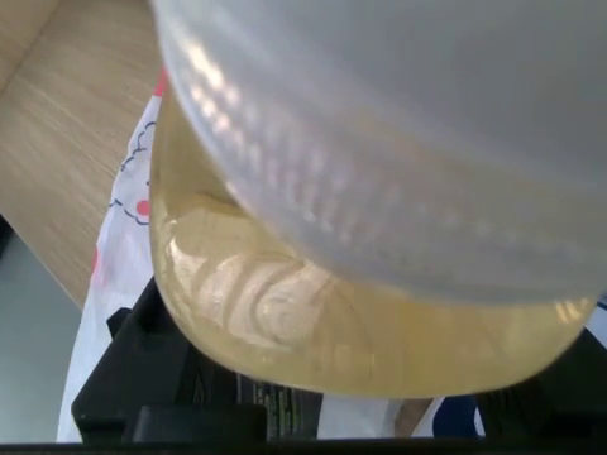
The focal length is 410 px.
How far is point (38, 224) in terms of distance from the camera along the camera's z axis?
389mm

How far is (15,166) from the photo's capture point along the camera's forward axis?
0.439 m

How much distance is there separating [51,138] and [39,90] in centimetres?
8.7

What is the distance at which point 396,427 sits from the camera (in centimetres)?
17.2

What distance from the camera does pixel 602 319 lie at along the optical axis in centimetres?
14.4

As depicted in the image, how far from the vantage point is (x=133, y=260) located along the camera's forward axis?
22.6 cm

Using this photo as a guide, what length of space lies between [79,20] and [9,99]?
0.422 ft

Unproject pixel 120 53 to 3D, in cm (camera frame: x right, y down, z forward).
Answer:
(-19.4, -18.5, 43.3)

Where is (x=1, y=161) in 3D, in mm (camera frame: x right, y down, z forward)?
(-339, -75, 454)

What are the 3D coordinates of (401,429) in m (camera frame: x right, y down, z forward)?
(0.041, 0.084, 0.172)

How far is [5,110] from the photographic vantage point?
0.487 meters

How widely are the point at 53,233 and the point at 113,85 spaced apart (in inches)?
6.38

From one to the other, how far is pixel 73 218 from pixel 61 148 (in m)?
0.094

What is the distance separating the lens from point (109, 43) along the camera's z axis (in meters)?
0.448

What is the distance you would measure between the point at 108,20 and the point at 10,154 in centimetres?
18.8

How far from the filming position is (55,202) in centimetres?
38.9

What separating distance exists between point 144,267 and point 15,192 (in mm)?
296

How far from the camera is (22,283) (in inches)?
55.25
